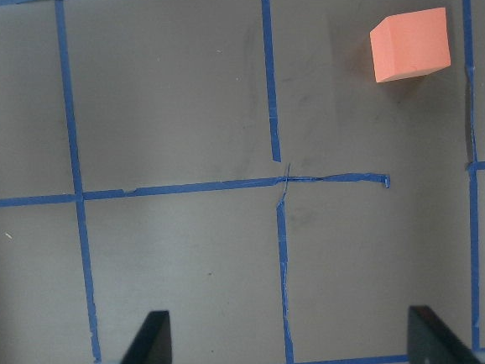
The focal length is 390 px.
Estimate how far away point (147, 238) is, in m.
0.483
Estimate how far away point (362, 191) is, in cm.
47.7
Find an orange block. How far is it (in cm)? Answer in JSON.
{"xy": [409, 41], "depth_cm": 40.4}
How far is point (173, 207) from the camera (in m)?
0.479
